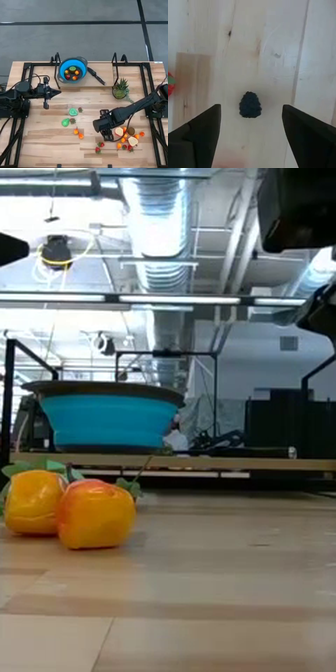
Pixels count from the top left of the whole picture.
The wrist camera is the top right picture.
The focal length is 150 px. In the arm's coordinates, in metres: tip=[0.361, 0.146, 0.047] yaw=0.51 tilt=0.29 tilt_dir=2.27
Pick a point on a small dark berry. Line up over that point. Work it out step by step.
Small dark berry: pixel (250, 104)
Spot straight below the gripper: (251, 100)
Gap right in the picture ≈ -0.001 m
Gap up in the picture ≈ -0.005 m
Picture right, in the arm's axes = (cos(yaw), sin(yaw)) = (cos(0.51), sin(0.51)) = (0.873, 0.488)
Picture up, in the arm's axes = (-sin(yaw), cos(yaw)) = (-0.488, 0.873)
Move = gap right * picture right + gap up * picture up = -0.001 * (0.873, 0.488) + (-0.005) * (-0.488, 0.873) = (0.002, -0.005) m
Goal = tip + move = (0.361, 0.146) + (0.002, -0.005) = (0.363, 0.141) m
Distance to move = sqrt(0.002^2 + (-0.005)^2) = 0.005 m
Lined up already (within 0.02 m)? 0.005 < 0.02, so yes
